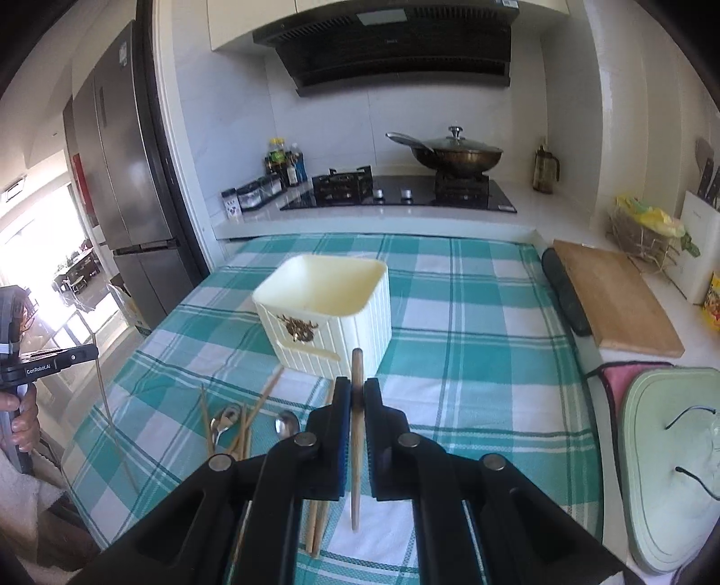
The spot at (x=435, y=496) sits 48 millimeters from the camera.
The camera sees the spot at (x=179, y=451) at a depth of 299 millimeters.
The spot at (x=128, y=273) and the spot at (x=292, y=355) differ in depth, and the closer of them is the spot at (x=292, y=355).
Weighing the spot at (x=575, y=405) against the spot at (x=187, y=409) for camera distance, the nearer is the spot at (x=575, y=405).
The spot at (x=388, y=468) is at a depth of 65 millimeters.
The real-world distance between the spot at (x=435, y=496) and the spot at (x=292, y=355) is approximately 350 millimeters.
